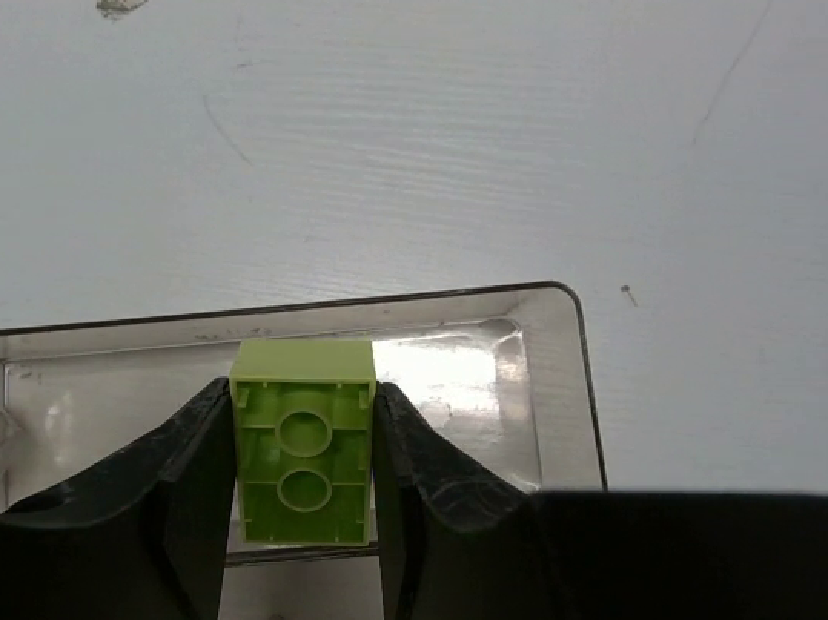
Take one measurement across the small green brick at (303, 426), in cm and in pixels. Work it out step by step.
True size ≈ 4.9 cm
Opposite edges: (303, 339), (303, 544)
Size in the image = 544 − 339 = 205 px
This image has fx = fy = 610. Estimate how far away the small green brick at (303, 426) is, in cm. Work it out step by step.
Distance from the camera = focal length × true size / size in the image = 610 × 4.9 / 205 = 14.6 cm
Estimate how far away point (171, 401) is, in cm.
25.3
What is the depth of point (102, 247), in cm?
26.4
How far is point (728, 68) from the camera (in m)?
0.267
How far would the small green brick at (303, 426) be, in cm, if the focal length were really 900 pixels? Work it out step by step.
Distance from the camera = focal length × true size / size in the image = 900 × 4.9 / 205 = 21.5 cm
